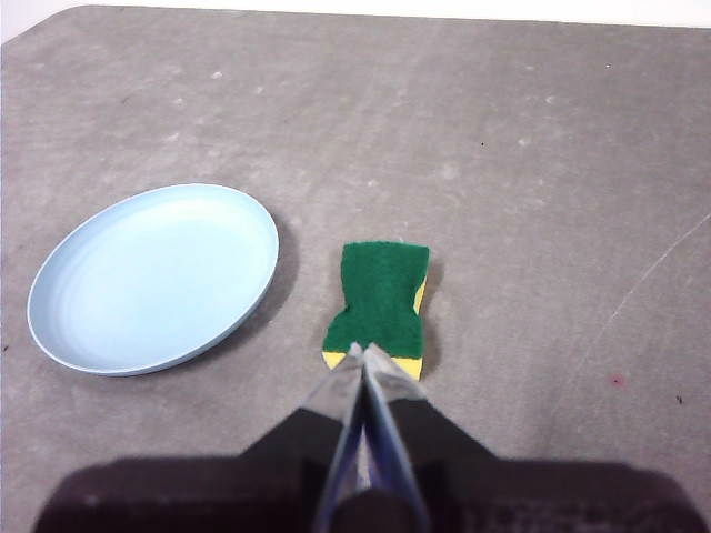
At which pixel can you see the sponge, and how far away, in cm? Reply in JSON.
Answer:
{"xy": [379, 293], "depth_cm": 35.2}

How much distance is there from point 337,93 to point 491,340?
381mm

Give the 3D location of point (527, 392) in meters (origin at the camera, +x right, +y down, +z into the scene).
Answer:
(0.106, 0.083, 0.328)

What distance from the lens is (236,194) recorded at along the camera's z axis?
452mm

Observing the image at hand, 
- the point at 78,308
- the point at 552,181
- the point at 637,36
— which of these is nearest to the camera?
the point at 78,308

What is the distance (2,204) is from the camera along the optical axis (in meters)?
0.521

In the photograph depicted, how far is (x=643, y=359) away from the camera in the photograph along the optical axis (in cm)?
33.5

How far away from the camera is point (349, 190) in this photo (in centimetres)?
48.3

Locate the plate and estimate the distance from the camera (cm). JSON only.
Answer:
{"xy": [153, 274], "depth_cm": 42.3}

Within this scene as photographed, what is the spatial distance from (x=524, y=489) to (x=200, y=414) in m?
0.324

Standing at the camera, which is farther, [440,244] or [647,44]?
[647,44]

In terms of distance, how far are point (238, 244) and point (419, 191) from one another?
17.3 centimetres

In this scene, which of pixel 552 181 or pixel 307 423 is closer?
pixel 307 423

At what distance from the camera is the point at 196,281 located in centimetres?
41.5

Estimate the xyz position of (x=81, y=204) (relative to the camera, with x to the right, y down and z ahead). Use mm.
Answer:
(-285, -61, 508)

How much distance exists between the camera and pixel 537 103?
0.547 metres

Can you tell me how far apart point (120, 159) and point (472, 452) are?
22.58 inches

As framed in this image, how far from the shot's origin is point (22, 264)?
45.8 cm

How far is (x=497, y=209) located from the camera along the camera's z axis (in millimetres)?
445
